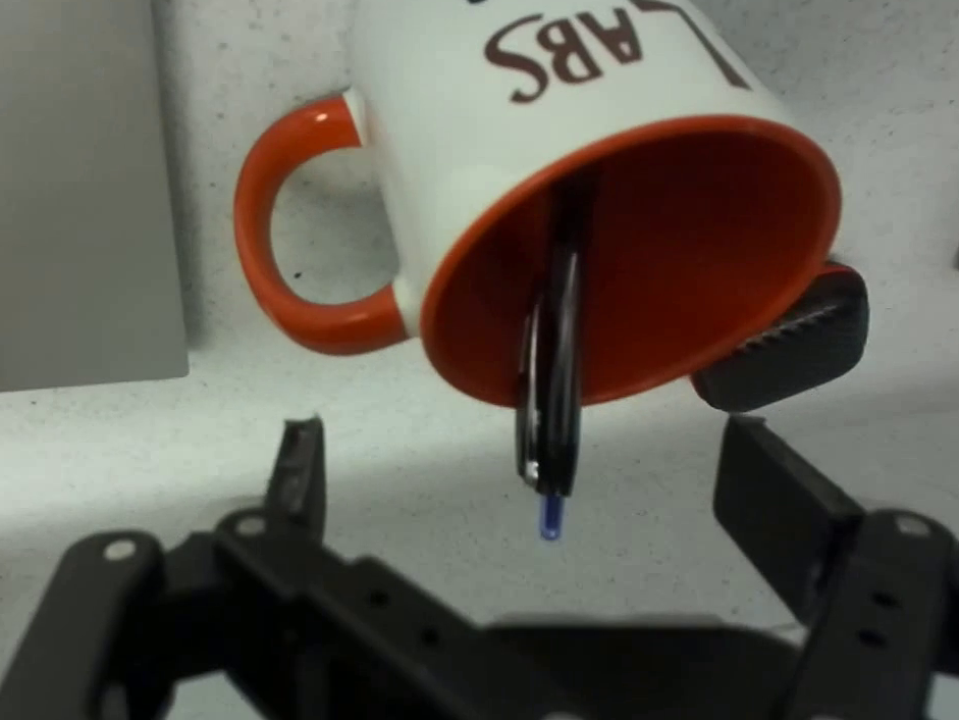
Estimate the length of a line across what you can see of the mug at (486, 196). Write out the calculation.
Real span ≈ 13.1 cm
Edge pixels: (235, 196), (840, 196)
Apparent span = 840 - 235 = 605 px
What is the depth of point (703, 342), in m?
0.175
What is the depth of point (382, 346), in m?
0.168
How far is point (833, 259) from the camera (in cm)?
30.4
